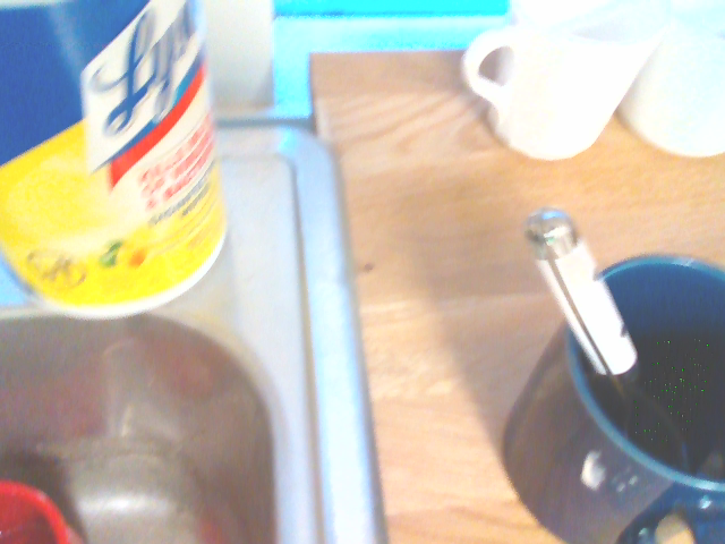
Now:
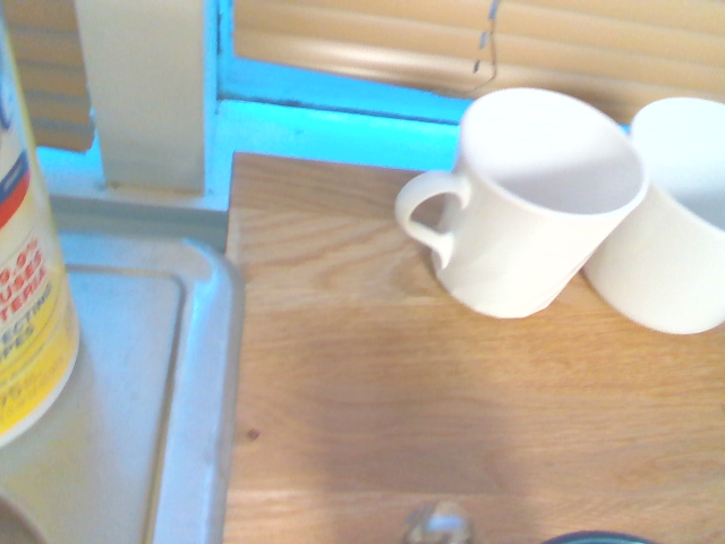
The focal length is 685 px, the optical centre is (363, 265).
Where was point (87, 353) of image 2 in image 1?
[232, 220]
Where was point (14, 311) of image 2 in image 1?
[199, 173]
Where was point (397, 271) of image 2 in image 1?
[460, 134]
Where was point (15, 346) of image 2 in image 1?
[195, 203]
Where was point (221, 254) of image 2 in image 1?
[316, 136]
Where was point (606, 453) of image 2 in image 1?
[652, 253]
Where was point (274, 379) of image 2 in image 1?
[377, 225]
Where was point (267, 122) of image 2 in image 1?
[318, 32]
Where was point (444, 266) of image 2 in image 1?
[502, 120]
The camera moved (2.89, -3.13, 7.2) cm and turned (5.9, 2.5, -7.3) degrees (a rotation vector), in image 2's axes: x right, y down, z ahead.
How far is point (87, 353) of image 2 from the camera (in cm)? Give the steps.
Match in image 1: (232, 220)
Lens distortion: small
Without the rotation = (232, 220) rotated by (-5.9, -2.5, 7.3) degrees = (204, 272)
Disparity in x = 204 − 87 = 117 px
Pixels from centre = 204 − 363 = -159 px
Depth = (focal length × move right − pixels from centre × move ahead) / disparity = (685 × 2.89 − (-159) × 7.2) / 117 = (1979.65 − (-1144.8)) / 117 = 3124.45 / 117 = 26.7 cm
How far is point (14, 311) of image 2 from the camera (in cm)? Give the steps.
Match in image 1: (199, 173)
Lens distortion: small
Without the rotation = (199, 173) rotated by (-5.9, -2.5, 7.3) degrees = (178, 221)
Disparity in x = 178 − 14 = 164 px
Pixels from centre = 178 − 363 = -185 px
Depth = (focal length × move right − pixels from centre × move ahead) / disparity = (685 × 2.89 − (-185) × 7.2) / 164 = (1979.65 − (-1332)) / 164 = 3311.65 / 164 = 20.2 cm
